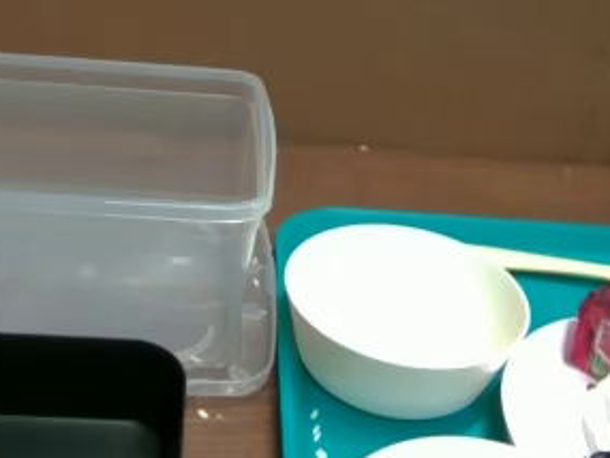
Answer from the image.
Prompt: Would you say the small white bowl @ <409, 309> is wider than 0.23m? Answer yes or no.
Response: no

